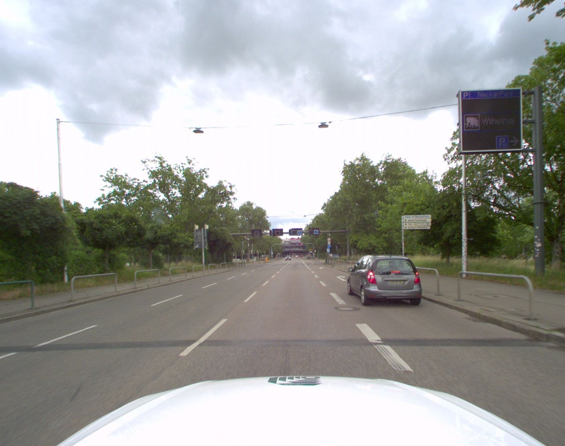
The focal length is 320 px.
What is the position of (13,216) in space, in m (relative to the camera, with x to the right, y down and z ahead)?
(-10.59, -0.18, 12.93)

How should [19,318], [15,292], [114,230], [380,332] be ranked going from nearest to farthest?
[380,332], [19,318], [15,292], [114,230]

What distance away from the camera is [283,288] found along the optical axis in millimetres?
14606

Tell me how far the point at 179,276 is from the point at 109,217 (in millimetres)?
6906

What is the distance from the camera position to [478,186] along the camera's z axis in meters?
19.3

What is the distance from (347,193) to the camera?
159 feet

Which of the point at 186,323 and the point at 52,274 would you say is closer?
the point at 186,323

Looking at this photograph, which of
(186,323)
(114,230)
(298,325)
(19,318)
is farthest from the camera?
(114,230)

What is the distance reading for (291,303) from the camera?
10044 millimetres

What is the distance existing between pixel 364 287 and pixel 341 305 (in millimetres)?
882

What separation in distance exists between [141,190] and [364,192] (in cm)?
3122

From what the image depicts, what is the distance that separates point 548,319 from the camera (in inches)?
242

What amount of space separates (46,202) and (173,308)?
8825 mm

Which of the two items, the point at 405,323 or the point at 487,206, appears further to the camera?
the point at 487,206

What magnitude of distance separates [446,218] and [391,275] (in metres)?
14.1

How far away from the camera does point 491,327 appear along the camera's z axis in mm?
6406

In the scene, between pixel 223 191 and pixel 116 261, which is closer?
pixel 116 261

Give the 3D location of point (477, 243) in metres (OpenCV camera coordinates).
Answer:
(12.80, 1.33, 20.51)

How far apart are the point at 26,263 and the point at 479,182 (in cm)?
2202

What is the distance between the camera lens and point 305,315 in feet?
26.0

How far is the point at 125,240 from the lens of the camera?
21670 millimetres

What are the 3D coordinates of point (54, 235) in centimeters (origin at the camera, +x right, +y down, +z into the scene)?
(-1107, 67, 1574)

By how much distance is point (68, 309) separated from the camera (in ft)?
35.0
